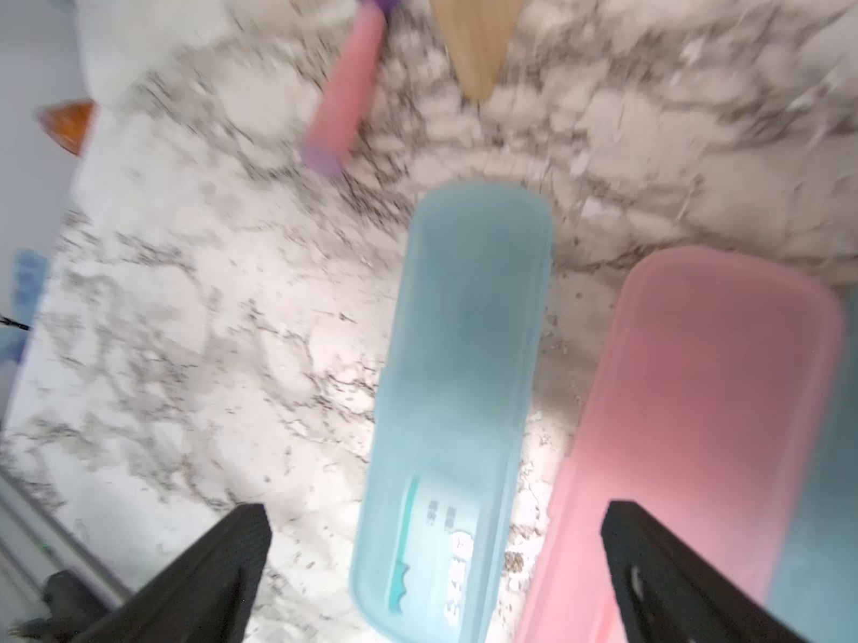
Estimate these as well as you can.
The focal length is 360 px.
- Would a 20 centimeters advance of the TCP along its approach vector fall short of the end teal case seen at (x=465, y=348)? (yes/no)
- No
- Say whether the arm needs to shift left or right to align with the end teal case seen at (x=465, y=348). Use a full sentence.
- Aligning the TCP with the end teal case seen at (x=465, y=348) requires a shift to the right.
